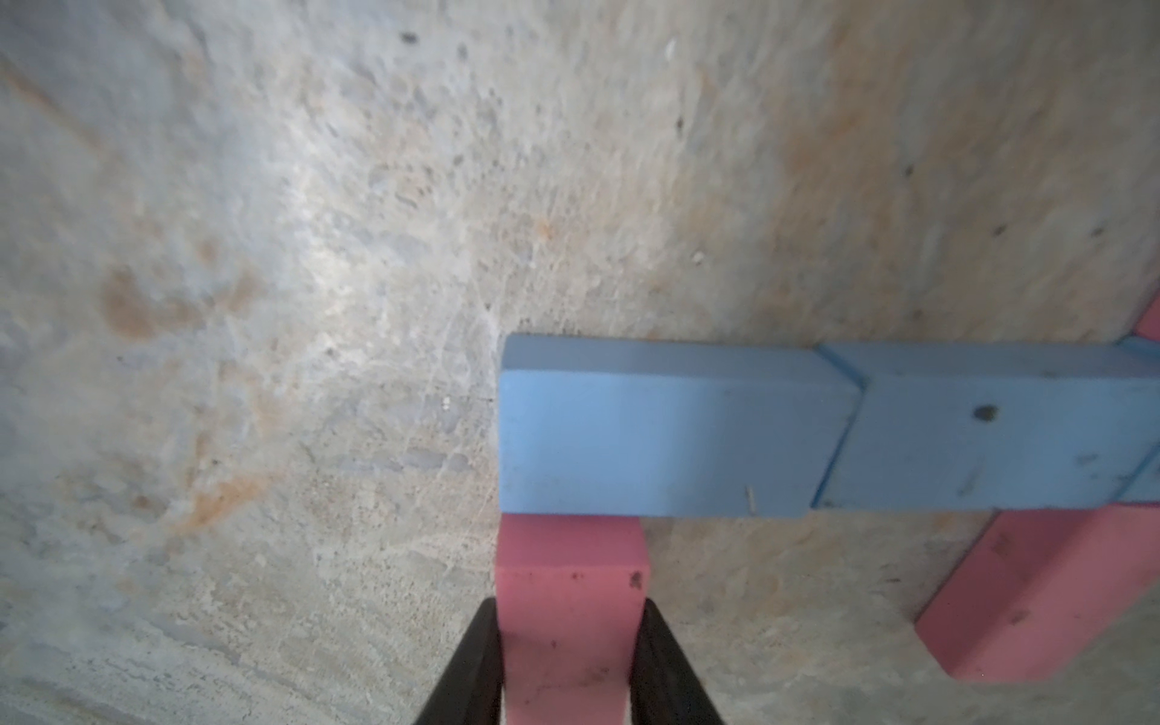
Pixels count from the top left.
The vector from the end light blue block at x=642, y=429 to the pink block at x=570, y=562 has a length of 3 cm.
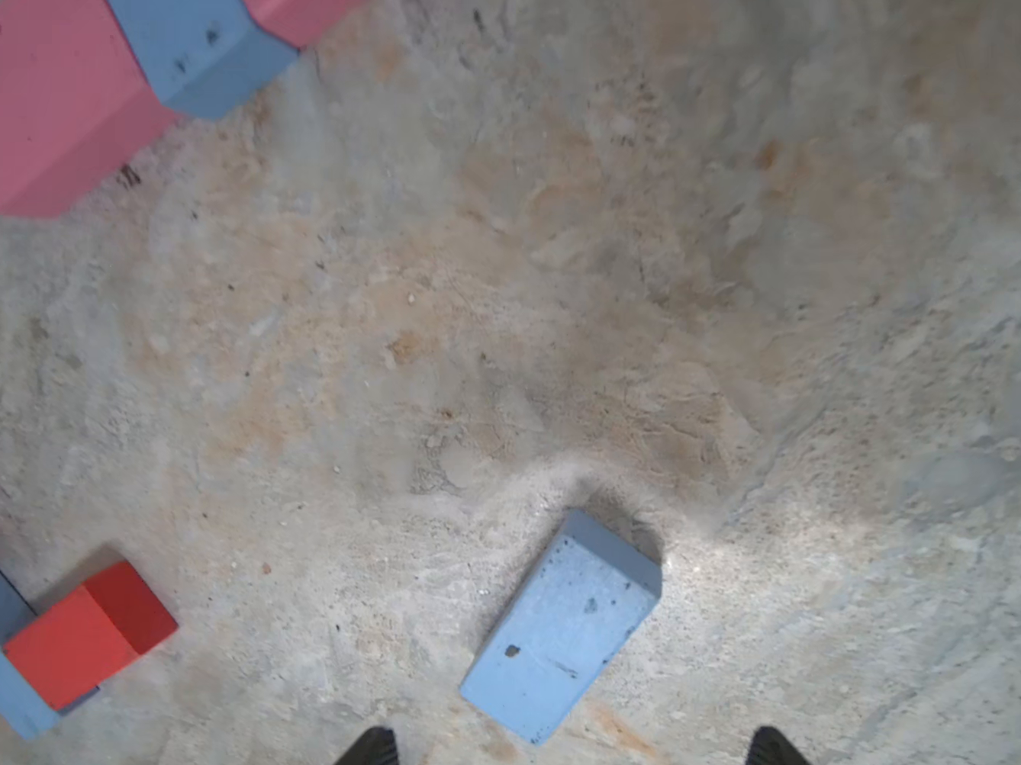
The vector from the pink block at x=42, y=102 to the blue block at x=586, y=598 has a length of 17 cm.
